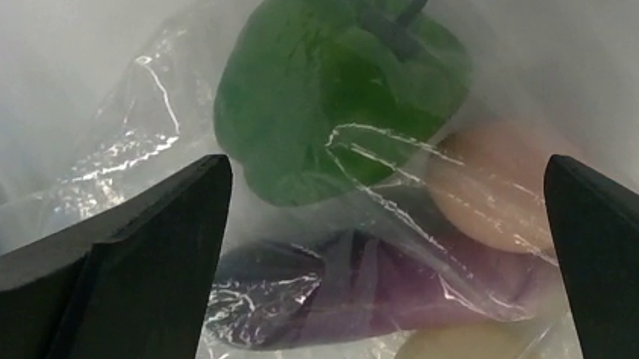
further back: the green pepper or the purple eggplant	The purple eggplant.
